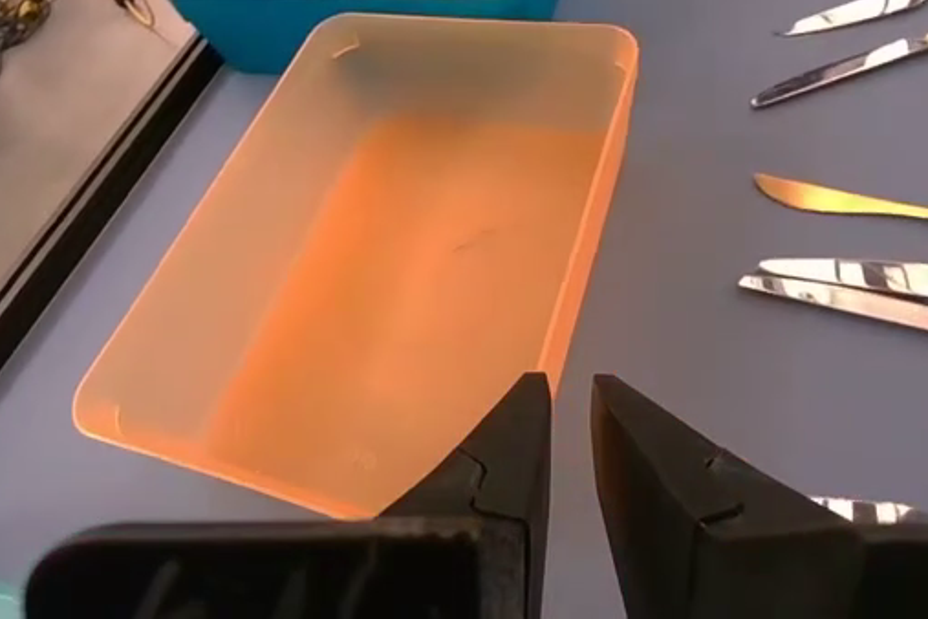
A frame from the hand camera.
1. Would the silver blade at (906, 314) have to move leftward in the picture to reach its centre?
yes
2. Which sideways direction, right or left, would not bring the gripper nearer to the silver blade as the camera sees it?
left
